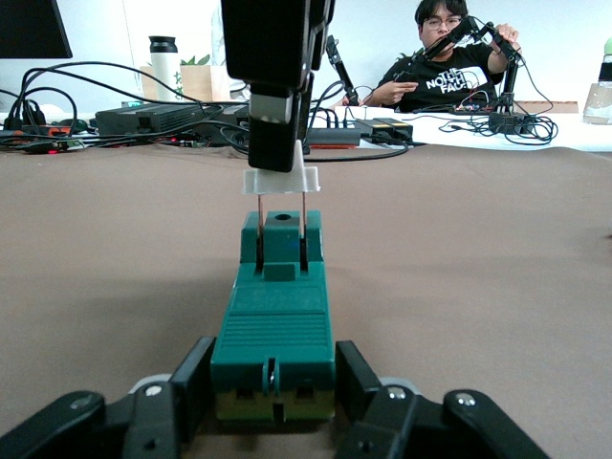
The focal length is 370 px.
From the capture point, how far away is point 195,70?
1.08 m

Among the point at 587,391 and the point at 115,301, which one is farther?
the point at 115,301

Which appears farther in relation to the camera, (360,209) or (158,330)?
(360,209)

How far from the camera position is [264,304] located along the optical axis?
153mm

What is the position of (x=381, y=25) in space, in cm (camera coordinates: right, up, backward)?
(48.7, 140.5, -247.9)

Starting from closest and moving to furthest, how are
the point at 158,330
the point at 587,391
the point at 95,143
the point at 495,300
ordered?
the point at 587,391, the point at 158,330, the point at 495,300, the point at 95,143

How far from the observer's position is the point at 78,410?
10.1 cm

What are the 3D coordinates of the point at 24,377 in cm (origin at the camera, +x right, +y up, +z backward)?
(-12.1, -6.1, -15.7)

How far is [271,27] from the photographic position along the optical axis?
0.13m

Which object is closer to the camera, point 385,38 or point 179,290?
point 179,290

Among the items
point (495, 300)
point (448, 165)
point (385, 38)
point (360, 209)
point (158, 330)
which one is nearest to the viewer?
point (158, 330)

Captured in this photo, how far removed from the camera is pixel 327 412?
0.439 ft

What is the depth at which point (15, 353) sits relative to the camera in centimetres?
17.1

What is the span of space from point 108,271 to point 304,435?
17.8cm

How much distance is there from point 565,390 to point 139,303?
0.685 feet

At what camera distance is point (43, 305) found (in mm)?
206

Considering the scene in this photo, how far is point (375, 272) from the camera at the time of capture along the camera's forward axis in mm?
239

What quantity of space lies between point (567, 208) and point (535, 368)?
0.25m

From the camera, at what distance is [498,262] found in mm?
250

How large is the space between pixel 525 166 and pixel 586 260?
29.3 cm

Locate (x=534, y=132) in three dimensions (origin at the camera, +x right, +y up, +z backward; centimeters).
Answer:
(48.3, 21.7, -78.8)

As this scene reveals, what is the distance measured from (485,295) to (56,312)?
23.9cm

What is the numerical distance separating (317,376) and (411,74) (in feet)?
6.52
